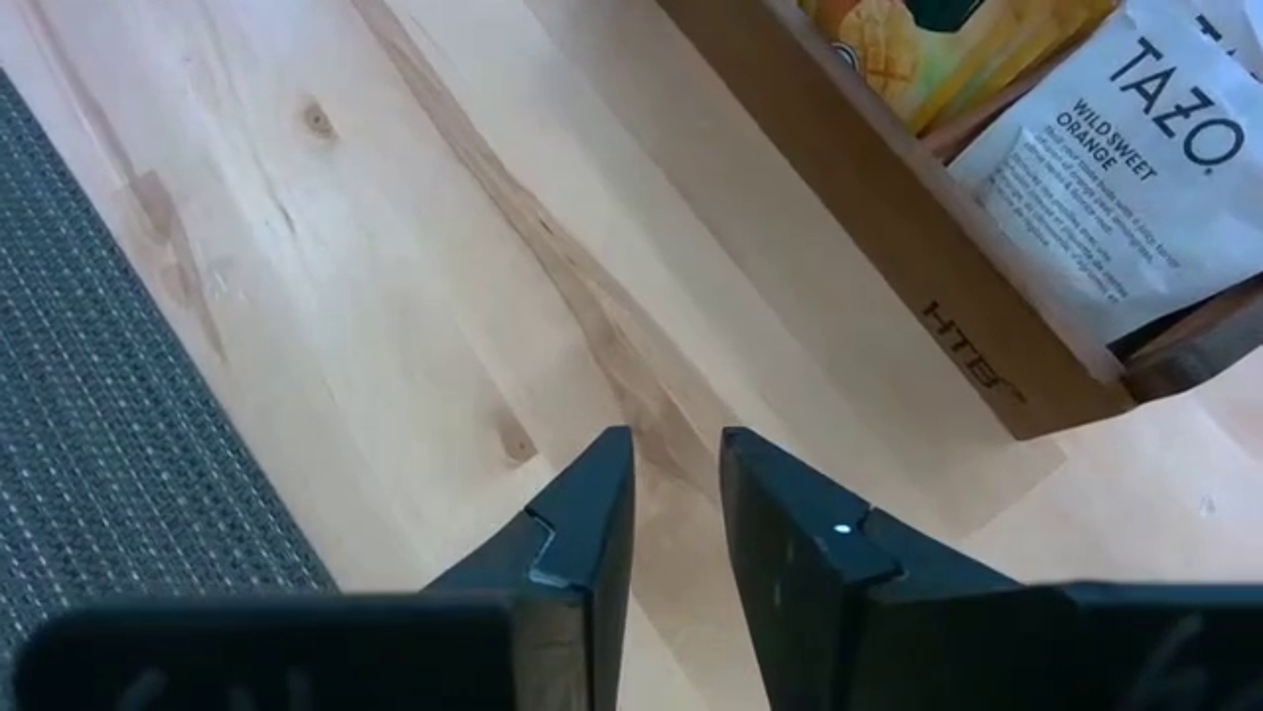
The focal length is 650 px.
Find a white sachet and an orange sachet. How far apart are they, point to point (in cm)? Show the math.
White sachet: pixel (1106, 168), depth ≈ 15.5 cm
Orange sachet: pixel (910, 48), depth ≈ 17.5 cm
Difference in the image plane ≈ 5.5 cm
Depth difference = 17.5 - 15.5 = 2.0 cm
Total distance = √(difference in the image plane² + depth difference²) = √(5.5² + 2.0²) = 5.9 cm
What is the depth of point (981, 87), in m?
0.169
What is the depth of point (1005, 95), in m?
0.167
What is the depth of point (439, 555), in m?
0.198
